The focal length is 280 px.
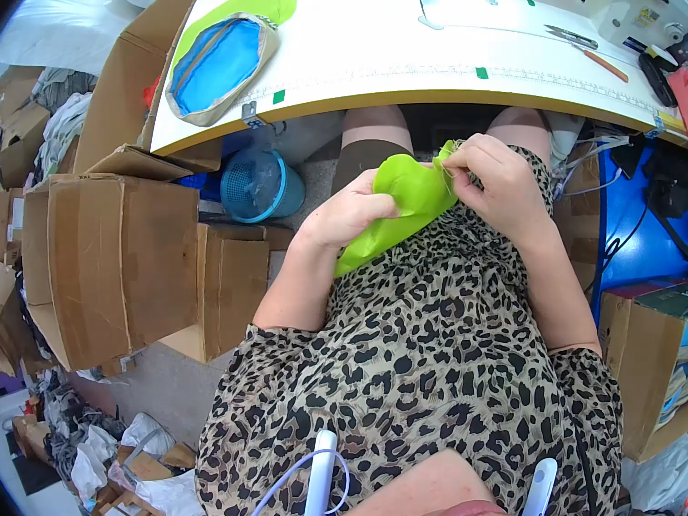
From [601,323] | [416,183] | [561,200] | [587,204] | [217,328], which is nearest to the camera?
[416,183]

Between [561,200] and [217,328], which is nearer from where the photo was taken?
[561,200]

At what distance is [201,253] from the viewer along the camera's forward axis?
2.210 feet

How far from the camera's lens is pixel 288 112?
0.357 metres

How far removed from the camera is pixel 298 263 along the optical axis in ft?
0.947

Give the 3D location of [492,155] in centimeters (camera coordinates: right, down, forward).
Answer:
(12.4, -8.7, 20.0)

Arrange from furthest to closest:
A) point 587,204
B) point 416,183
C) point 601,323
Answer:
point 587,204 > point 601,323 > point 416,183

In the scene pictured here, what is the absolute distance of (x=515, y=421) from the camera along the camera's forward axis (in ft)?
0.507

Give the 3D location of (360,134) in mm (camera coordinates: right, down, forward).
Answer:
(29, -236, 497)

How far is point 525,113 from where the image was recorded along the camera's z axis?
406 millimetres

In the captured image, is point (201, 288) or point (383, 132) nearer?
point (383, 132)

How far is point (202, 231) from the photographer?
662mm

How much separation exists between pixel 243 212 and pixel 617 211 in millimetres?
1194

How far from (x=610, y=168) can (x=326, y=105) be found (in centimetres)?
56.2

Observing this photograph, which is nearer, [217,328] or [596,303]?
[596,303]

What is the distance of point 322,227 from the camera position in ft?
0.838

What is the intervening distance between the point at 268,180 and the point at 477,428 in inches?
38.52

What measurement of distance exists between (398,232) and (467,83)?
218 millimetres

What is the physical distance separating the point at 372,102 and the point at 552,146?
0.416 m

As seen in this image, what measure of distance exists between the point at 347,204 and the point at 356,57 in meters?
0.247

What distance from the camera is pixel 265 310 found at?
347mm

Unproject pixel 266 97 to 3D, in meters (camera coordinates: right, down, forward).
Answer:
(-0.117, -0.232, 0.347)

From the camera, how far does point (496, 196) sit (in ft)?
0.673
